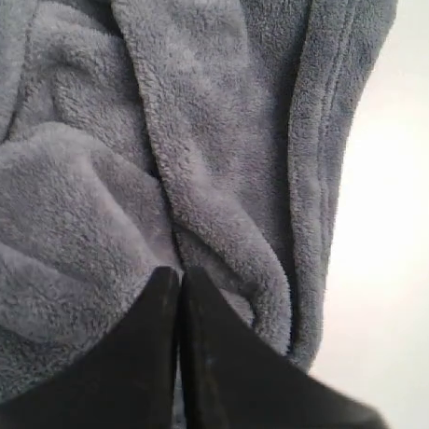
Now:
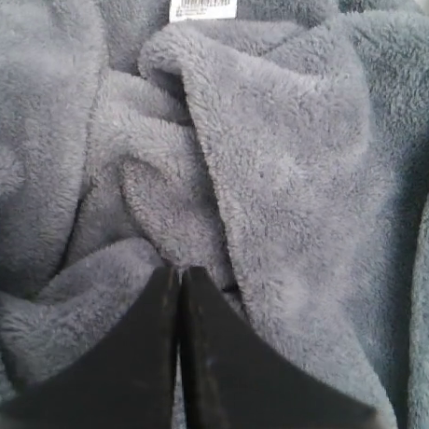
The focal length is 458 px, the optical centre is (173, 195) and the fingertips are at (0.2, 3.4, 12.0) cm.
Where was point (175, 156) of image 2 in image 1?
[102, 53]
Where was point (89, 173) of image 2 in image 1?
[26, 82]
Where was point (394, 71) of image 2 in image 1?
[261, 6]
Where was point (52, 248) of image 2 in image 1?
out of view
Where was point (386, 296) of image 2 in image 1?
[271, 192]
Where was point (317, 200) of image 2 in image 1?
[213, 88]
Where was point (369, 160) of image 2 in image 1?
[249, 76]
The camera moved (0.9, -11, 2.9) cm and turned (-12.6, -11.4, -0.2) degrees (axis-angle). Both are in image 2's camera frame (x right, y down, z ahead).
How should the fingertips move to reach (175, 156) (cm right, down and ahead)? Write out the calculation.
Match in image 1: (102, 53)
Lens distortion: small
Without the rotation = (102, 53) rotated by (12.6, 11.4, 0.2) degrees = (192, -65)
Shift in y = -65 - 156 = -221 px
Pixels from centre = -65 - 195 = -260 px
Depth = (focal length * move down - pixels from centre * move ahead) / shift = (458 * (-11) - (-260) * 2.9) / (-221) = (-5038 - (-754)) / (-221) = -4284 / (-221) = 19.4 cm
Right of the camera = (x - centre x) * depth / focal length = (175 - 173) * 19.4 / 458 = 0.1 cm
Down from the camera = (y - centre y) * depth / focal length = (156 - 195) * 19.4 / 458 = -1.7 cm
Offset = (right, down, depth) - fingertips = (0.1, -1.7, 19.4) - (0.2, 3.4, 12.0) = (-0.1, -5.1, 7.4) cm
Between the fingers? no
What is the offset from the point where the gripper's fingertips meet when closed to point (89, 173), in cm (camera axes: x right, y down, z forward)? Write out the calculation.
Match in image 1: (26, 82)
Lens distortion: small
Without the rotation = (26, 82) rotated by (12.6, 11.4, 0.2) degrees = (115, -26)
Shift in y = -26 - 173 = -199 px
Pixels from centre = -26 - 195 = -221 px
Depth = (focal length * move down - pixels from centre * move ahead) / shift = (458 * (-11) - (-221) * 2.9) / (-199) = (-5038 - (-640.9)) / (-199) = -4397.1 / (-199) = 22.1 cm
Right of the camera = (x - centre x) * depth / focal length = (89 - 173) * 22.1 / 458 = -4.1 cm
Down from the camera = (y - centre y) * depth / focal length = (173 - 195) * 22.1 / 458 = -1.1 cm
Offset = (right, down, depth) - fingertips = (-4.1, -1.1, 22.1) - (0.2, 3.4, 12.0) = (-4.3, -4.5, 10.1) cm
Between the fingers? no
